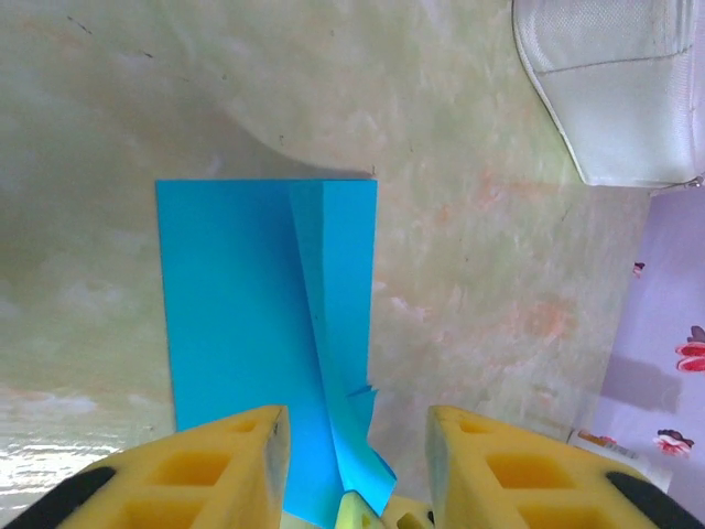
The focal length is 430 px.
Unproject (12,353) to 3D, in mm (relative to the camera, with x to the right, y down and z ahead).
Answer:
(-87, 23, 110)

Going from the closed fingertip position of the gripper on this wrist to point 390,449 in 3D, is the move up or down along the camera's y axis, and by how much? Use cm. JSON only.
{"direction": "down", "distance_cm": 7.6}

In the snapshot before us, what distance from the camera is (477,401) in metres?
0.325

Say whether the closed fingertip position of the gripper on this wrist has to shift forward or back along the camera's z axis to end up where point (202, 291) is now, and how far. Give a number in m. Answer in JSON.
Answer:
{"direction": "forward", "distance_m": 0.049}

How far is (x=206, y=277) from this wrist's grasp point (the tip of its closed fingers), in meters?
0.075

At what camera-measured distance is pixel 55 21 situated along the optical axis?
10.5 cm

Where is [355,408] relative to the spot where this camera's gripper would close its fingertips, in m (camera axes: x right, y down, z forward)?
(0.000, 0.042, 0.120)

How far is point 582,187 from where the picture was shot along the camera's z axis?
42.0 centimetres

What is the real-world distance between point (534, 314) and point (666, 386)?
434 millimetres

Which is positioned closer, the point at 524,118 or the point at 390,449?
the point at 390,449

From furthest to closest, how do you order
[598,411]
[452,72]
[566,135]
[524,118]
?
1. [598,411]
2. [566,135]
3. [524,118]
4. [452,72]

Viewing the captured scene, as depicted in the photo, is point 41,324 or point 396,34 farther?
point 396,34

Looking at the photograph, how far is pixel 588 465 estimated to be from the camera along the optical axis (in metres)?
0.065

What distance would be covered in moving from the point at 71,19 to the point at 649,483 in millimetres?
153

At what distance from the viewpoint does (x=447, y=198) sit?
0.247 m

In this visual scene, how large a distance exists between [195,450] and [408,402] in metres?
0.198

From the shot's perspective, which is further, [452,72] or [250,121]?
[452,72]

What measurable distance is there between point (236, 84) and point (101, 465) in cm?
11.8

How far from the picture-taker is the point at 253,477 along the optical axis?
0.220 feet

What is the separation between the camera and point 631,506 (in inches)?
2.19

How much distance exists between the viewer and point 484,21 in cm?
24.4

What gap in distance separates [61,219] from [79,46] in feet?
0.146

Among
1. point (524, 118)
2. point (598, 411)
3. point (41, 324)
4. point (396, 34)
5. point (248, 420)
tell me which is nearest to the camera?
point (248, 420)

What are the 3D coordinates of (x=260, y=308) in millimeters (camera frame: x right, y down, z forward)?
(-35, 17, 163)

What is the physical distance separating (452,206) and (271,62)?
0.139 m

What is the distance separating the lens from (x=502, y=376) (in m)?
0.353

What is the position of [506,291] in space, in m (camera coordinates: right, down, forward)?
(0.117, 0.021, 0.330)
